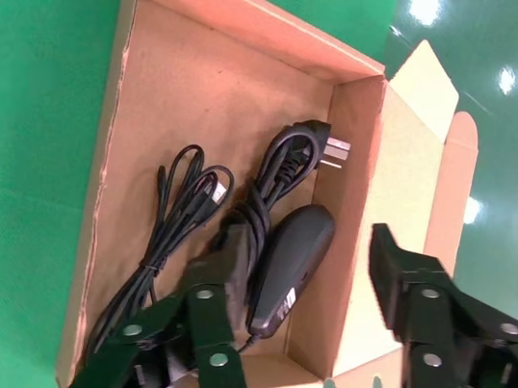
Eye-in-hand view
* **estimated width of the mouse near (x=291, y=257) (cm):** 3.7
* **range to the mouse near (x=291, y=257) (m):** 0.277
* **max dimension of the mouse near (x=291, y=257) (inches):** 3.8
